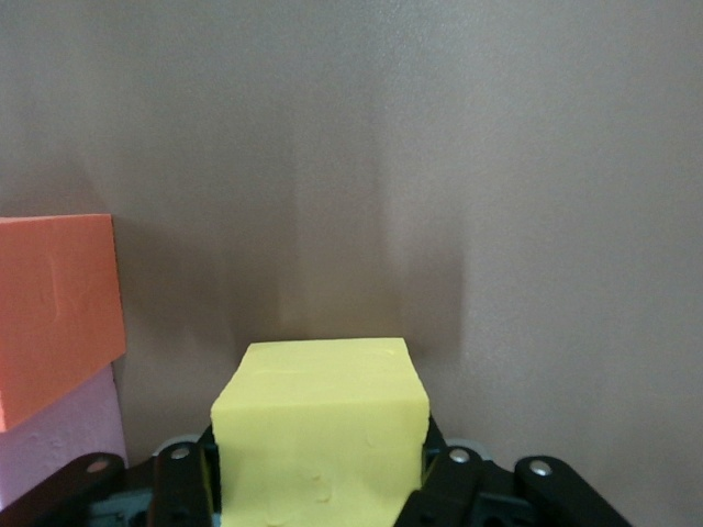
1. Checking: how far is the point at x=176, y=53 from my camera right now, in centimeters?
15.8cm.
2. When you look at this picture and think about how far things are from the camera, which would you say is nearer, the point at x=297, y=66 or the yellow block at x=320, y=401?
The yellow block at x=320, y=401.
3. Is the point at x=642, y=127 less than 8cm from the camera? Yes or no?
No.
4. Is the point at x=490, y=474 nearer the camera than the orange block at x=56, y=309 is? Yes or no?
Yes.
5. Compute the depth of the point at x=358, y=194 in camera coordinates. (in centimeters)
16.4cm.
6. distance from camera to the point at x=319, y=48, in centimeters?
15.7cm.
